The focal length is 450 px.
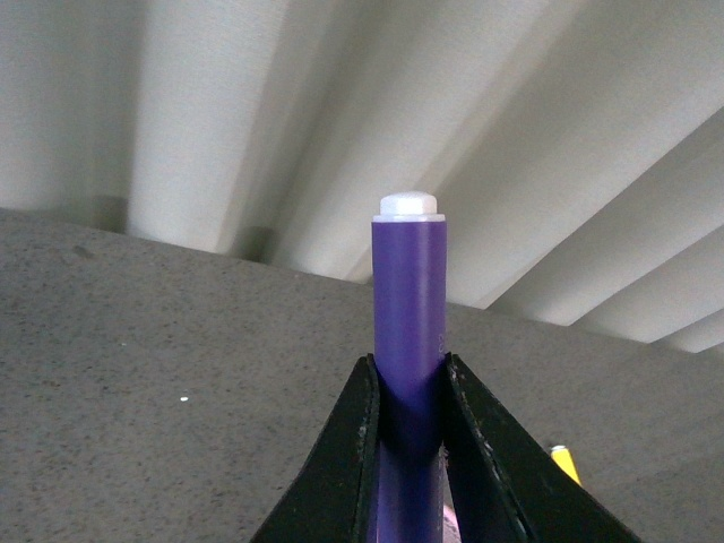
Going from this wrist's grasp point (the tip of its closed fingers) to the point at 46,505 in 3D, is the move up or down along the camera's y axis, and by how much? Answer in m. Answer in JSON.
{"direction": "down", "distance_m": 0.103}

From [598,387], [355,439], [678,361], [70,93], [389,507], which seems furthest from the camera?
[678,361]

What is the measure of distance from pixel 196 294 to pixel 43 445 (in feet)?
0.489

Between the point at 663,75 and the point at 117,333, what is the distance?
0.428 meters

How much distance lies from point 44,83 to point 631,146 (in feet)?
1.388

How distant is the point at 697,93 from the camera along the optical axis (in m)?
0.315

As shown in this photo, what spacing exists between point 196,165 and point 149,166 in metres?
0.043

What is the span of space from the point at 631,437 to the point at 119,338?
0.544m

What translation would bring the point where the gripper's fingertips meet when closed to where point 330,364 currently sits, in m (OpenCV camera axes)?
(-0.036, 0.054, 0.290)

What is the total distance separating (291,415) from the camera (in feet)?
1.131

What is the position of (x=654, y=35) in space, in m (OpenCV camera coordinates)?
(0.194, -0.161, 0.297)

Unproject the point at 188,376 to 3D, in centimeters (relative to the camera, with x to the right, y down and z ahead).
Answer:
(-12.6, 7.1, 32.7)

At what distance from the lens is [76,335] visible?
12.17 inches

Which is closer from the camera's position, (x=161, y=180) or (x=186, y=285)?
(x=161, y=180)

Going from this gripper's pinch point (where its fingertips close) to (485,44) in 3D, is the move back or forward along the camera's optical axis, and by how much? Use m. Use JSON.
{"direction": "forward", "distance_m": 0.164}

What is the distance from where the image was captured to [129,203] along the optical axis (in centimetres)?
38.2

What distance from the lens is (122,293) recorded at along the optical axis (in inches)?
13.58

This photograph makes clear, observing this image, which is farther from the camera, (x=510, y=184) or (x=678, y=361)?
(x=678, y=361)

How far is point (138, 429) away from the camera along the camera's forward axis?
11.40 inches

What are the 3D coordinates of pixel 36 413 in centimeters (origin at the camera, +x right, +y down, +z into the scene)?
(-19.6, 8.2, 27.0)

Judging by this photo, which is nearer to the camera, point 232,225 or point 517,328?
point 232,225

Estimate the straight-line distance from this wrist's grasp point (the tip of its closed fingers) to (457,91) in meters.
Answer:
0.242

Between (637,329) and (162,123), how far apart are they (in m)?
0.639

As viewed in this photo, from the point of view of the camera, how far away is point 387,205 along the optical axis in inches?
3.53

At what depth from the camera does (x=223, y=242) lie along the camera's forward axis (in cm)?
40.4

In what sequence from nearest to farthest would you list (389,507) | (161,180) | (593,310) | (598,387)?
(389,507) → (161,180) → (598,387) → (593,310)

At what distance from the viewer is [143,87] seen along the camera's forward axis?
298 millimetres
